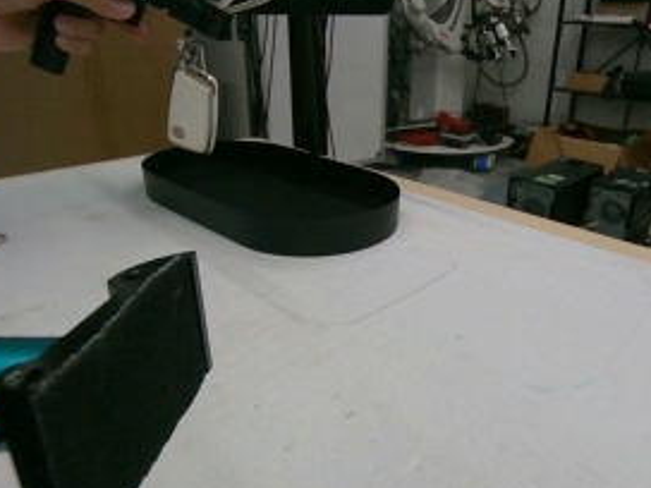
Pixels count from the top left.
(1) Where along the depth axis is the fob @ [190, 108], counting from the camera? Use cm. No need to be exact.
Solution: 44 centimetres
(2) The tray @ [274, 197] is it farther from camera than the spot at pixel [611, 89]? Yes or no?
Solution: No
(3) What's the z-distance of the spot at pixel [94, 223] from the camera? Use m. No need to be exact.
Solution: 0.48 metres
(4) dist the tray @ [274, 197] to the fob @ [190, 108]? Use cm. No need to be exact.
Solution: 13 centimetres
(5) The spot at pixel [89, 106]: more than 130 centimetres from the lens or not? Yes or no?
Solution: Yes
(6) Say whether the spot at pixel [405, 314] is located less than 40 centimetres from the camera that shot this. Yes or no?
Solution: Yes
